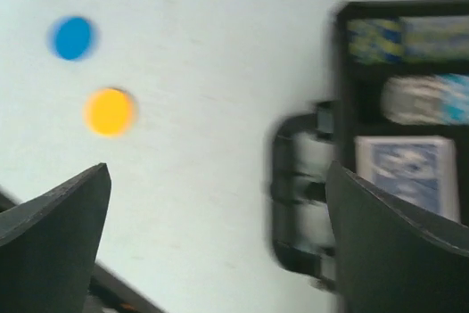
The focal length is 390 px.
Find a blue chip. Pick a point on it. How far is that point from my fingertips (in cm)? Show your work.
Where the fingertips would meet: pixel (216, 174), depth ≈ 14.9 cm
Blue chip: pixel (74, 37), depth ≈ 42.4 cm
Ahead = object depth - fingertip depth = 42.4 - 14.9 = 27.5 cm
Right of the fingertips ≈ -16.0 cm
Down from the fingertips ≈ -12.0 cm
Straight-line distance = √(ahead² + right² + down²) = √(27.5² + (-16.0)² + (-12.0)²) = 34.0 cm
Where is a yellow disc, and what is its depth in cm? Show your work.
Position in the image: (108, 110)
Opposite edges: (84, 112), (135, 112)
Size in the image = 135 - 84 = 51 px
True size ≈ 5.5 cm
Depth = focal length × true size / size in the image = 390 × 5.5 / 51 = 42.1 cm
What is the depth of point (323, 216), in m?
0.337
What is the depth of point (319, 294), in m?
0.347
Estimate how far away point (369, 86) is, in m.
0.328
